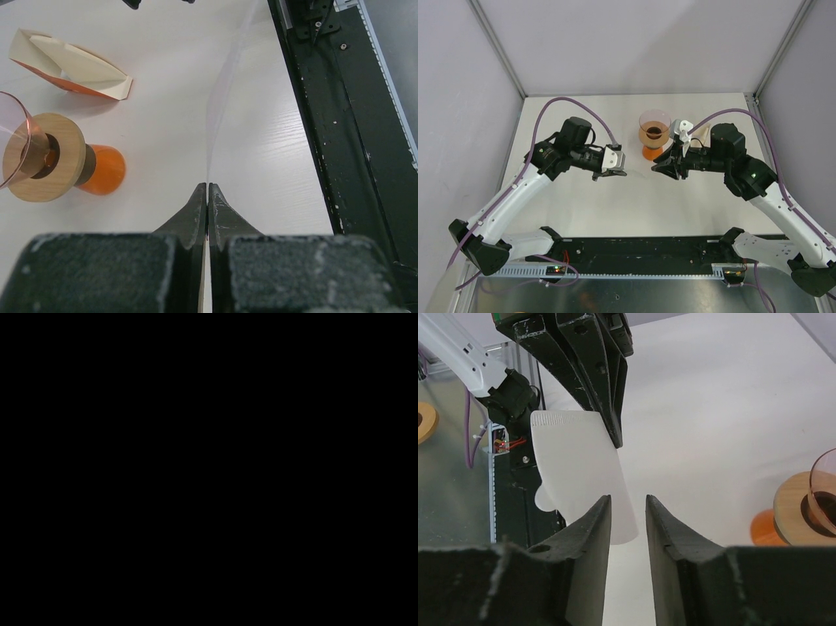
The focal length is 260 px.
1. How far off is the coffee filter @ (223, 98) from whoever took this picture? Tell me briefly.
Looks like 17.5 inches.
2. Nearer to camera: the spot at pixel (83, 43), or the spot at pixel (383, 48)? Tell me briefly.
The spot at pixel (383, 48), by the look of it.
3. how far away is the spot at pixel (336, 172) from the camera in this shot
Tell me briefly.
The camera is 15.0 inches from the spot at pixel (336, 172).
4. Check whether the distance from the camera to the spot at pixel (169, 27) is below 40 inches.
Yes.
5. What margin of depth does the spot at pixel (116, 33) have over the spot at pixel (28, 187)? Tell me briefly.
Estimated 7.8 inches.
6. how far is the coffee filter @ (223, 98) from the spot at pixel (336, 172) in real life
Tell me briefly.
Around 8.6 inches, point to point.
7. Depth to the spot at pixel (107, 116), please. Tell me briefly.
Looks like 19.2 inches.
